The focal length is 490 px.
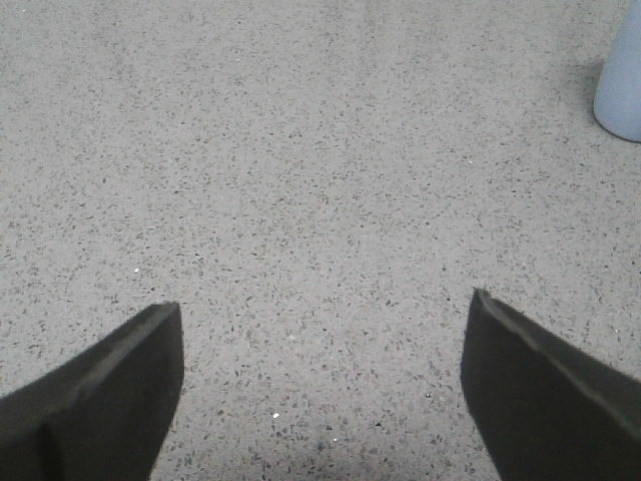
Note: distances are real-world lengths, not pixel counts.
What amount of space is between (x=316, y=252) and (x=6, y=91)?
0.273 meters

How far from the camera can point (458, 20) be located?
444 mm

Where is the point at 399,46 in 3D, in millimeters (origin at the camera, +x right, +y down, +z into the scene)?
(66, -146, 419)

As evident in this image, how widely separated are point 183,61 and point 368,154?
17.5cm

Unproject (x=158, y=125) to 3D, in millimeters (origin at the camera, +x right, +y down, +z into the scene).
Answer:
(-117, -66, 353)

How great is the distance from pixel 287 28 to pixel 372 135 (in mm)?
148

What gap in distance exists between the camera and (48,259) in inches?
11.25

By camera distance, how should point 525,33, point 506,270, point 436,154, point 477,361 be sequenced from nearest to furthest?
point 477,361
point 506,270
point 436,154
point 525,33

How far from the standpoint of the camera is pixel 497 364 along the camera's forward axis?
0.097m

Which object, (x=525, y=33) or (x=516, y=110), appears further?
(x=525, y=33)

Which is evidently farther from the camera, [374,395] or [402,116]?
[402,116]

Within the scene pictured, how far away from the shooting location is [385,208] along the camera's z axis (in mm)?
313

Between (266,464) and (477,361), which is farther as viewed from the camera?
(266,464)

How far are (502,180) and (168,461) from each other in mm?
256

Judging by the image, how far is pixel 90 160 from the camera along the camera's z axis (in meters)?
0.332

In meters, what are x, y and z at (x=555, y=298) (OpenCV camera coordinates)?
(0.131, 0.045, 0.278)

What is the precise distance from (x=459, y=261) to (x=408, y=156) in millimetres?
87

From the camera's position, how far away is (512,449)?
0.297 ft

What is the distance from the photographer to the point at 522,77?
1.300 ft

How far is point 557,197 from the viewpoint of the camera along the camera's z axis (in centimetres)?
32.2

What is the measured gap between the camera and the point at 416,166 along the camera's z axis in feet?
1.101

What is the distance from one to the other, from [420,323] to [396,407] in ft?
0.155

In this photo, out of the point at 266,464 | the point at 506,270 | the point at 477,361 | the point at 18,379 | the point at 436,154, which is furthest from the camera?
the point at 436,154
